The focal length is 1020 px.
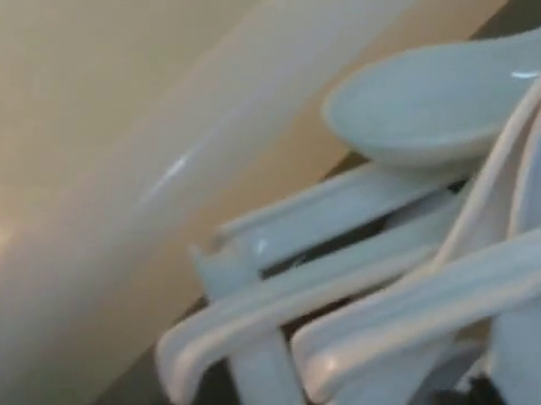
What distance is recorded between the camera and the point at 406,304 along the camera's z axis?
0.207 metres

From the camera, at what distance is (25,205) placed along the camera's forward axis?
414 millimetres

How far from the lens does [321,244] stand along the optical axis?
24.5 cm

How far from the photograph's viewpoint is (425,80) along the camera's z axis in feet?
0.785

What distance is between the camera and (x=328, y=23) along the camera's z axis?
0.818ft

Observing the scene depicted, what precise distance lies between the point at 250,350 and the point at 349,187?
0.045 meters

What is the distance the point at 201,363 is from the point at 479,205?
0.233 ft

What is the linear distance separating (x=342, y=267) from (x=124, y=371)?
80mm

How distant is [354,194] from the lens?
24.0 centimetres

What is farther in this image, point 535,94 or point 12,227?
point 12,227

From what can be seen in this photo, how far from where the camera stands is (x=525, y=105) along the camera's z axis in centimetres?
22.4

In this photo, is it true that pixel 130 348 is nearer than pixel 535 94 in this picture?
No

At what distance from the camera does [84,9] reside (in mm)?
454

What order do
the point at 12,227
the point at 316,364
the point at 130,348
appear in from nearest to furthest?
the point at 316,364, the point at 130,348, the point at 12,227

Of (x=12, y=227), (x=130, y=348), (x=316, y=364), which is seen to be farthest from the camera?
(x=12, y=227)

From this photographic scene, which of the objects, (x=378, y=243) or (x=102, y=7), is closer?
(x=378, y=243)

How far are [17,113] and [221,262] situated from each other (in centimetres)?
22.5

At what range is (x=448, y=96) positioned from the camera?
235 millimetres

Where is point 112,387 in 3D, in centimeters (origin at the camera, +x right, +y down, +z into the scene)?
(-4.2, 4.9, 27.3)

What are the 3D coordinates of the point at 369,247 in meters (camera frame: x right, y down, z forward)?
(0.022, 0.010, 0.227)

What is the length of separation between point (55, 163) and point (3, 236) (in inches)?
1.41

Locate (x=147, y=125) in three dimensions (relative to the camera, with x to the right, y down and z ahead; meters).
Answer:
(-0.028, -0.018, 0.236)
